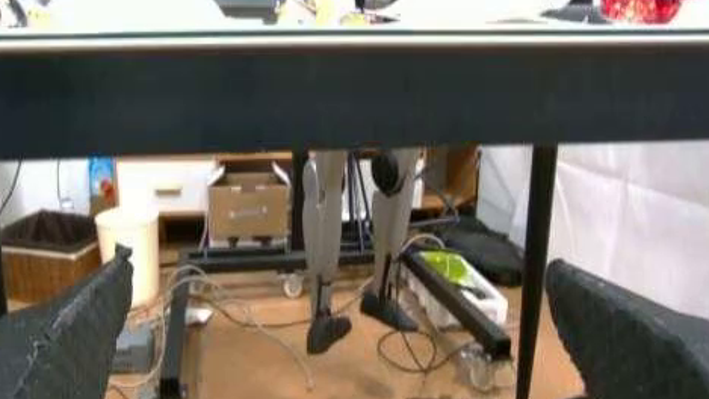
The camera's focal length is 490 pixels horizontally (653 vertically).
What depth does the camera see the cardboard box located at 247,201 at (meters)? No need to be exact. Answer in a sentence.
The distance between the lens and the cardboard box located at 247,201 is 2.16 m.
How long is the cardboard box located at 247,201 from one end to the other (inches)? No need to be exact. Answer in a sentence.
The real-world length of the cardboard box located at 247,201 comes to approximately 14 in.
